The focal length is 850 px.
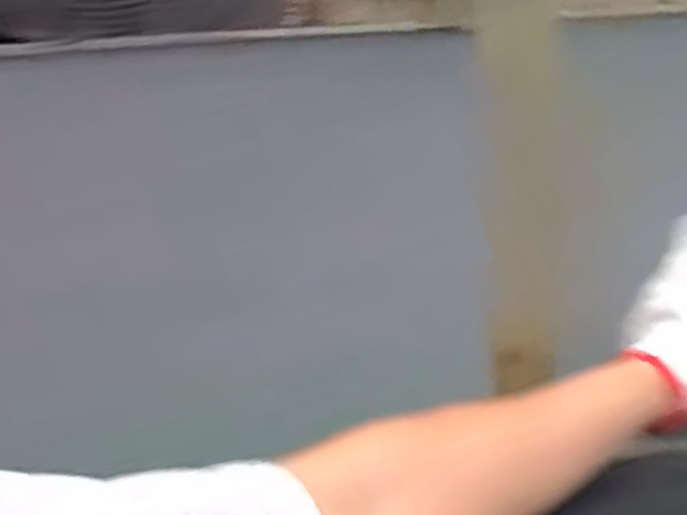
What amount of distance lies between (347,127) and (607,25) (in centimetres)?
44.8

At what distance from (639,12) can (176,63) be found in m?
0.726

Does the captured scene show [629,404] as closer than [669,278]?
Yes

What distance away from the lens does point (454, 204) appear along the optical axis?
139.6cm

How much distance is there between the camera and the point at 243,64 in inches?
53.19

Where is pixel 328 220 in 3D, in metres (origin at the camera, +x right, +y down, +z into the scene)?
(-0.021, -0.065, 1.475)

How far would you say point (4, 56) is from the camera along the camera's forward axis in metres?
1.377

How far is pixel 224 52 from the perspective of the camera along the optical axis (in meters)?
1.349

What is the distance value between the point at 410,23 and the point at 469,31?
92mm

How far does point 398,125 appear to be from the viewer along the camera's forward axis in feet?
4.523

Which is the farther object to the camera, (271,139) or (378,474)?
(271,139)

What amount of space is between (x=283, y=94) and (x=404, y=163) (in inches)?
8.66

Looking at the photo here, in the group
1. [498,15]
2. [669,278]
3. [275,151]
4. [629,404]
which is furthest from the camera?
[275,151]

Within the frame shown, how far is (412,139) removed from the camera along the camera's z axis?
1.385 m

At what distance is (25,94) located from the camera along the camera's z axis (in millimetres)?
1380

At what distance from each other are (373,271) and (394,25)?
15.93 inches

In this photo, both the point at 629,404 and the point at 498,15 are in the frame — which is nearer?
the point at 629,404

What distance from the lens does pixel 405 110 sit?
1.361m

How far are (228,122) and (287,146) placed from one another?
9.7cm

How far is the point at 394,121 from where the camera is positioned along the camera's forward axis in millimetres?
1380

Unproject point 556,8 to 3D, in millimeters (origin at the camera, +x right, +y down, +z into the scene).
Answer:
(331, -390, 1281)

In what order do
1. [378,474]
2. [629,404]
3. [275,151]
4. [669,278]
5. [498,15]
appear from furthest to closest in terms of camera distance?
[275,151]
[498,15]
[669,278]
[629,404]
[378,474]

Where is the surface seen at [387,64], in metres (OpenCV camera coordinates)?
(0.071, -0.300, 1.321)
